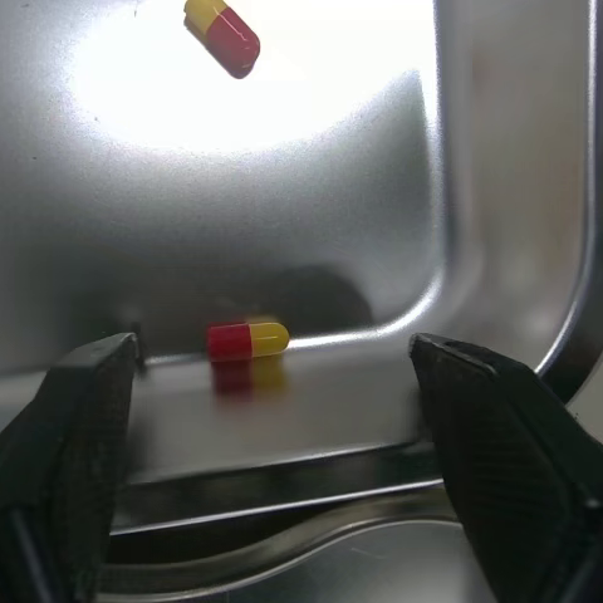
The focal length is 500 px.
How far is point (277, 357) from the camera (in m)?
0.115
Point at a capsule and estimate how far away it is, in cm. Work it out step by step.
Position in the image: (229, 342)
Edges: (208, 343), (288, 338)
Span in the image = √((288 − 208)² + (343 − 338)²) = 80 px
Physical span ≈ 1.8 cm
Depth = focal length × physical span / span in the image = 500 × 1.8 / 80 = 11.2 cm
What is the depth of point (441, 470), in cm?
9.2
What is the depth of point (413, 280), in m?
0.116
